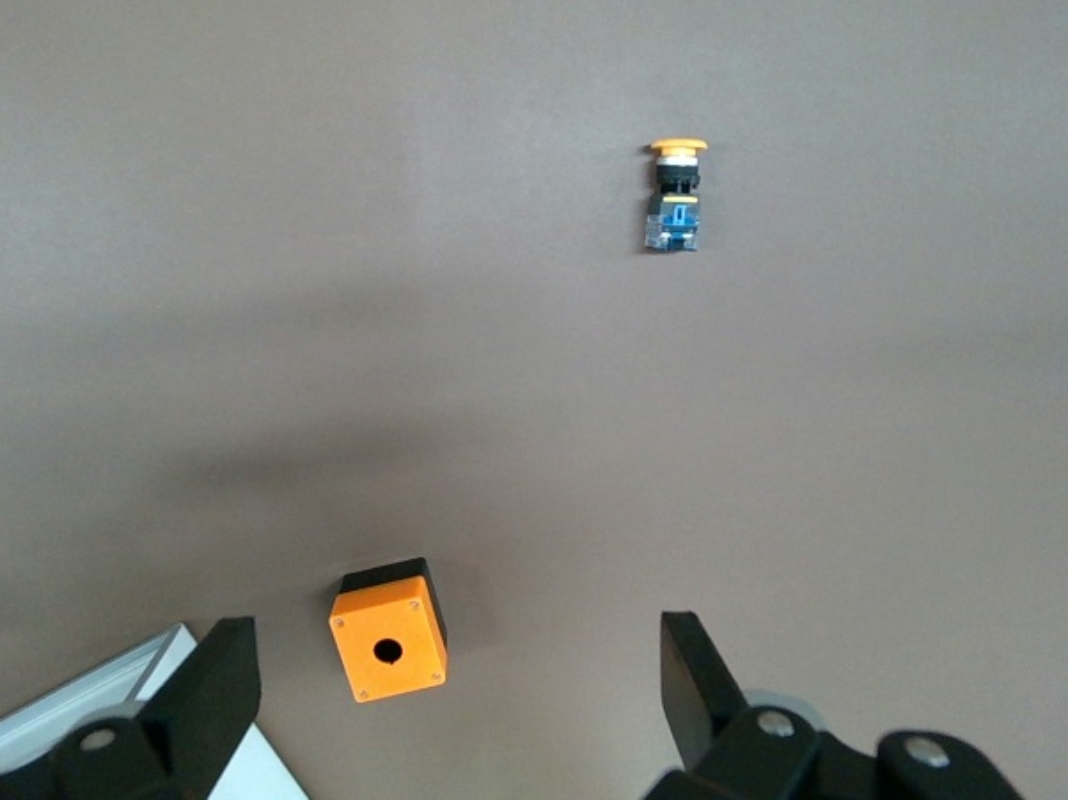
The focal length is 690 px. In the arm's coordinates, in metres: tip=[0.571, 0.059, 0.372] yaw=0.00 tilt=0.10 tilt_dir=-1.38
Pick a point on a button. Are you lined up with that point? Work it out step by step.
Button: pixel (675, 197)
Where the gripper would land: (476, 349)
Offset right in the picture ≈ 0.143 m
Offset up in the picture ≈ 0.113 m
Picture right, in the arm's axes = (cos(yaw), sin(yaw)) = (cos(0.00), sin(0.00)) = (1.000, 0.000)
Picture up, in the arm's axes = (-sin(yaw), cos(yaw)) = (0.000, 1.000)
Move = offset right * picture right + offset up * picture up = 0.143 * (1.000, 0.000) + 0.113 * (0.000, 1.000) = (0.143, 0.113) m
New position = tip + move = (0.571, 0.059) + (0.143, 0.113) = (0.714, 0.172) m
Distance to move = sqrt(0.143^2 + 0.113^2) = 0.182 m
Lined up (within 0.02 m)? 0.182 >= 0.02, so no
